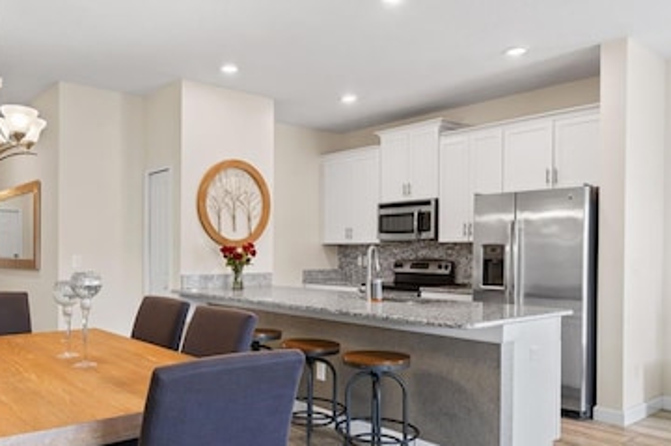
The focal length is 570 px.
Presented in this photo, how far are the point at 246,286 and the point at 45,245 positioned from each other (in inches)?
74.0

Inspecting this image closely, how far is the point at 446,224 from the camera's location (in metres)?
5.63

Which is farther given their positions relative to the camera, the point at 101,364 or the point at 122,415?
the point at 101,364

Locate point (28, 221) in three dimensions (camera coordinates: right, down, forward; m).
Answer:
(-3.02, -0.02, 5.24)

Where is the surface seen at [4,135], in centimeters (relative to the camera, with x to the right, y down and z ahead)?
(-172, -46, 277)

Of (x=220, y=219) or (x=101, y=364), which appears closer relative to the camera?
(x=101, y=364)

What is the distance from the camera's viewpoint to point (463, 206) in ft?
18.0

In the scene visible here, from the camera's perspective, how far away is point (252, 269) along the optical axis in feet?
17.1

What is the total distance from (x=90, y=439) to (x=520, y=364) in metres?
2.38

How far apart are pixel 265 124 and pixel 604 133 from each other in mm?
2775

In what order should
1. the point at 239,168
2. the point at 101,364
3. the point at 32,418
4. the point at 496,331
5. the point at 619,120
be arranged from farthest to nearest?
1. the point at 239,168
2. the point at 619,120
3. the point at 496,331
4. the point at 101,364
5. the point at 32,418

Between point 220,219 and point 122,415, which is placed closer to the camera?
point 122,415

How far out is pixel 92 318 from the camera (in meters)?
4.77

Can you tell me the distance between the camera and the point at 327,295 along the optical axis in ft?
13.4

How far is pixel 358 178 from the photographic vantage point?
21.3 feet

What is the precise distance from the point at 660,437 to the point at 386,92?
133 inches

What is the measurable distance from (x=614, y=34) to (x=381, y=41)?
60.0 inches

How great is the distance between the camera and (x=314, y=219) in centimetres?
688

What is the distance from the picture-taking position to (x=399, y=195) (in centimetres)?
602

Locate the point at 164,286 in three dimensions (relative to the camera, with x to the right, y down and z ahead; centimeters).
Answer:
(-152, 56, 488)

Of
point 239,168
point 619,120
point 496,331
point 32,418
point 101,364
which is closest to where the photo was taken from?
point 32,418

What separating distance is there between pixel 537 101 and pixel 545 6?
193 cm

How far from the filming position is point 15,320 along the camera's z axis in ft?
9.99
